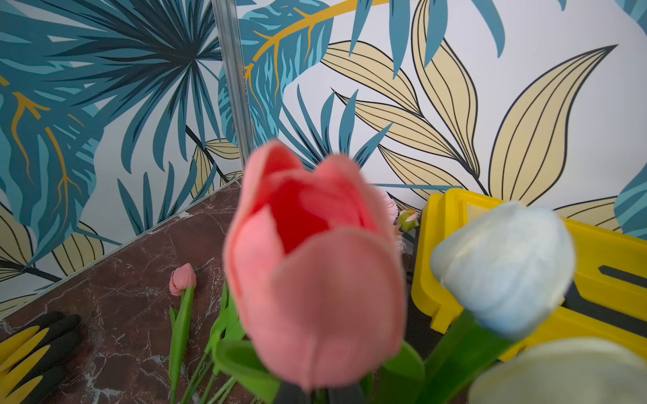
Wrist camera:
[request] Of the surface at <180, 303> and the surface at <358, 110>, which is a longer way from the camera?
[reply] The surface at <358, 110> is the farther one.
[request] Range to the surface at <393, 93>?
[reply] It's about 14.7 inches away.
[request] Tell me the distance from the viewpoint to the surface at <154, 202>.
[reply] About 20.2 inches from the camera.
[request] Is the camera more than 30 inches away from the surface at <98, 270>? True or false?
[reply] False.
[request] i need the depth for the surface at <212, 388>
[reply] About 11.2 inches.
